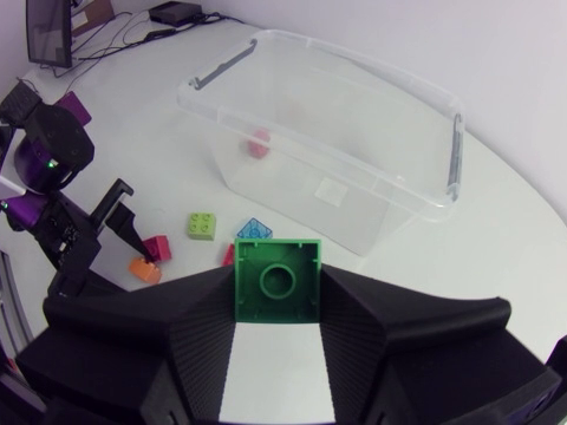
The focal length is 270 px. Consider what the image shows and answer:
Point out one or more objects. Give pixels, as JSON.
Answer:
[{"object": "green brick", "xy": [278, 278]}]

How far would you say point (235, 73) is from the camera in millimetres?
302

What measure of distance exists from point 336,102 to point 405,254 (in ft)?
0.76

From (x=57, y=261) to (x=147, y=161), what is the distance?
26.8 centimetres

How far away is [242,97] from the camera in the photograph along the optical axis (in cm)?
33.7

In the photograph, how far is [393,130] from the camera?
0.33 metres

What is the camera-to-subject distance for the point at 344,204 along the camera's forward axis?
0.843 ft

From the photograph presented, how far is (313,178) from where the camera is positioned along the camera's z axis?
9.67 inches

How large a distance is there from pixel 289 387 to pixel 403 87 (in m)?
0.38

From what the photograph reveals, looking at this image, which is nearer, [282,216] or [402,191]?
[402,191]

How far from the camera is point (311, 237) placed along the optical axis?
0.36m

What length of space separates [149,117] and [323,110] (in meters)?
0.35

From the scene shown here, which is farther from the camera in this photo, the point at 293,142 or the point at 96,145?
the point at 96,145

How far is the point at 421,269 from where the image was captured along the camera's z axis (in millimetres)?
332

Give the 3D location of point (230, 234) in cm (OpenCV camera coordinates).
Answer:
(-7.0, 2.9, 35.3)

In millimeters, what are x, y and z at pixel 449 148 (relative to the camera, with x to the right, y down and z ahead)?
(177, -66, 242)

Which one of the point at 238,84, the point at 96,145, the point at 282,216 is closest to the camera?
the point at 238,84

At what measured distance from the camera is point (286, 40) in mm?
308
